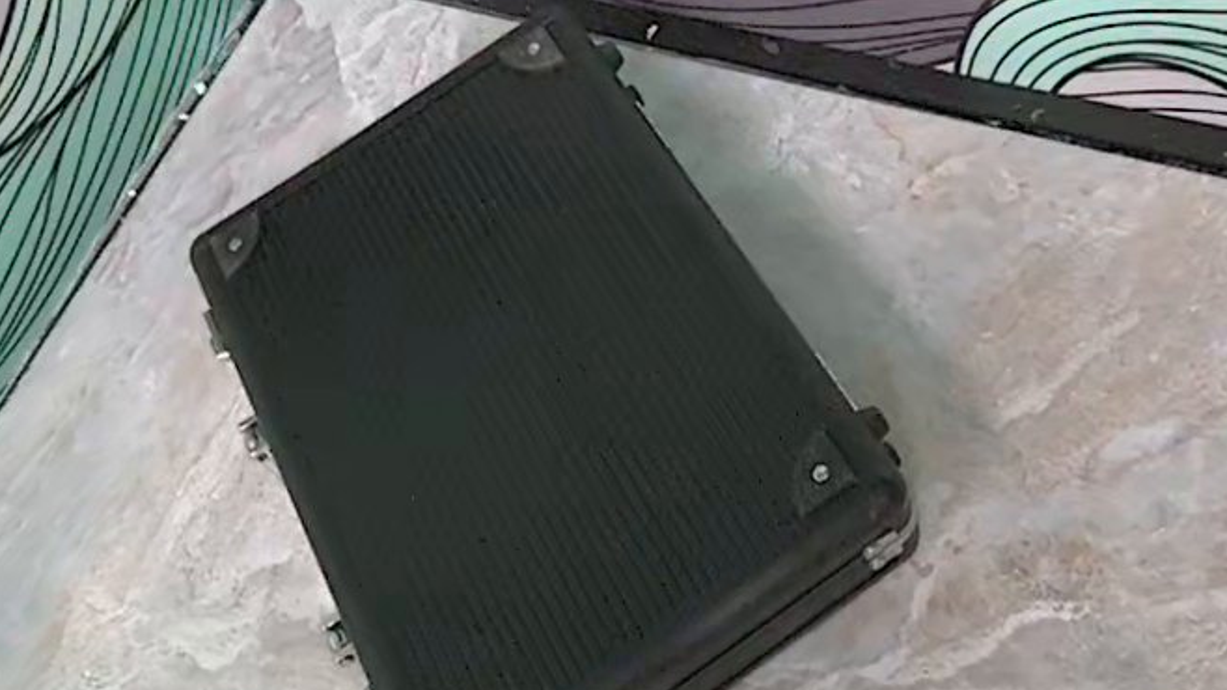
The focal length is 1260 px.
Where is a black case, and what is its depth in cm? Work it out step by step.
Position in the image: (597, 489)
Edges: (319, 564), (743, 256)
Size in the image = sqrt((743 - 319)**2 + (564 - 256)**2) = 524 px
Real size ~ 20.6 cm
Depth = focal length * real size / size in the image = 1260 * 20.6 / 524 = 49.5 cm
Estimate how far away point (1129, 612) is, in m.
0.493
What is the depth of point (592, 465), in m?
0.495
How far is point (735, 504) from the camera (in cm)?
47.8
